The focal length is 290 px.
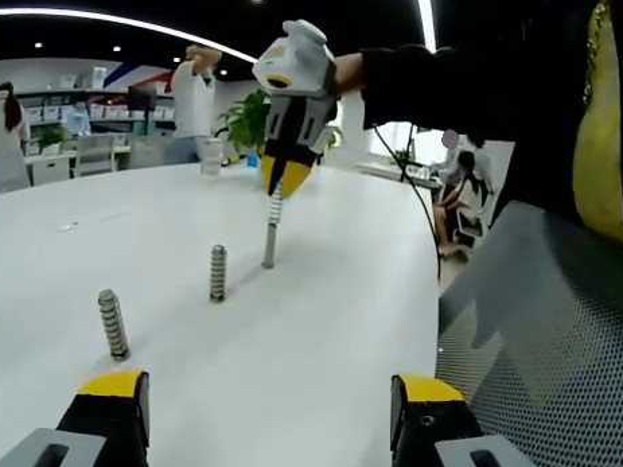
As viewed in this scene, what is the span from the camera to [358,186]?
1.29m

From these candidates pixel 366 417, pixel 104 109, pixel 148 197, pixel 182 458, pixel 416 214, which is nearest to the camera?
pixel 182 458

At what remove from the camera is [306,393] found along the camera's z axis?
0.594 ft

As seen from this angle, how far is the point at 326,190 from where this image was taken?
1.04m

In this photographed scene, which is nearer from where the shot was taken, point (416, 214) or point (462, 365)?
point (462, 365)

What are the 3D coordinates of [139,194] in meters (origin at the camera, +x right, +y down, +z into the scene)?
(-0.450, -0.108, 0.649)

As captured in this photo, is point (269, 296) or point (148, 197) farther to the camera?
point (148, 197)

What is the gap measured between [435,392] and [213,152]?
1.09 meters

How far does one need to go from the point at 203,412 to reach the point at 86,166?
322.4cm

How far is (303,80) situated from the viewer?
0.26 metres

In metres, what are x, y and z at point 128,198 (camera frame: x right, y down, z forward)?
(-0.451, -0.092, 0.601)

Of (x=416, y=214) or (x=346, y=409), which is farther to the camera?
(x=416, y=214)

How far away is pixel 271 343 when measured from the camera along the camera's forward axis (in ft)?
0.75

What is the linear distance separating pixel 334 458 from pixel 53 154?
12.490 feet

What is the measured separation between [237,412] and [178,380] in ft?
0.16

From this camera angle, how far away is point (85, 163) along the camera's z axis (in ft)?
7.36

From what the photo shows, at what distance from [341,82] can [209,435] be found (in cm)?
35.9

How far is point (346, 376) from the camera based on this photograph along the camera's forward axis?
203 millimetres

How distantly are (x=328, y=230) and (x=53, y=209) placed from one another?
63.5 cm

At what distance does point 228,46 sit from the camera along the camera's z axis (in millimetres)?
4258

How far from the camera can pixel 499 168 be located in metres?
3.51

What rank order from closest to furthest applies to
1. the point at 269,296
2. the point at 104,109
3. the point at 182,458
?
the point at 182,458
the point at 269,296
the point at 104,109

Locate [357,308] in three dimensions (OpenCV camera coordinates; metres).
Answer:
(0.051, 0.082, 0.304)
